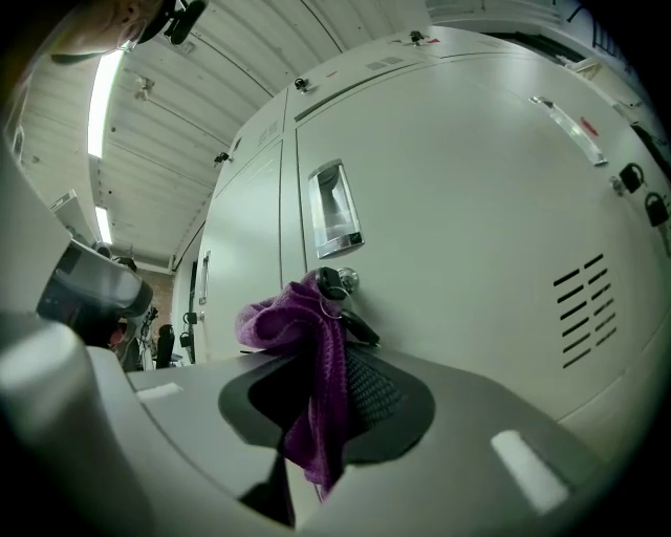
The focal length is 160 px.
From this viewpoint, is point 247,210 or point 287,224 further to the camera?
point 247,210

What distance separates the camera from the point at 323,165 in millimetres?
163

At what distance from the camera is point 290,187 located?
0.183 meters

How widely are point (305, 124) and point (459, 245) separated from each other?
0.289 metres

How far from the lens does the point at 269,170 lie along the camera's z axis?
0.738ft

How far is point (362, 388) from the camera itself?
3.07 inches

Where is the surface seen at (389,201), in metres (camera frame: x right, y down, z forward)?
(0.045, -0.050, 0.116)

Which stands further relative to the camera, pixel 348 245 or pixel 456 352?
pixel 348 245

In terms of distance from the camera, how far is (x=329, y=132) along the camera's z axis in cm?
17.5

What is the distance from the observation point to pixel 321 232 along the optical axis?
143mm

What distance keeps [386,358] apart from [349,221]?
104 mm

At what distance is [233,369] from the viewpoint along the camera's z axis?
2.38 inches

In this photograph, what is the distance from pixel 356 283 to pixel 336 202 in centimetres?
7.8

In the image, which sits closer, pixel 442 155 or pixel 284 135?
pixel 442 155

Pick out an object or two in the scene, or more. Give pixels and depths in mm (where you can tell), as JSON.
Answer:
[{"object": "handle", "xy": [337, 209], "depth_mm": 140}, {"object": "key lock", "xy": [337, 280]}, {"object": "cloth", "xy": [330, 367], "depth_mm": 94}]

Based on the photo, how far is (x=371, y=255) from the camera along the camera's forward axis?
0.377 ft

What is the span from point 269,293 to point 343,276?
0.087 meters

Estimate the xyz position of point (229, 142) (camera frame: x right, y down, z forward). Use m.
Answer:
(-1.144, -1.361, 1.299)
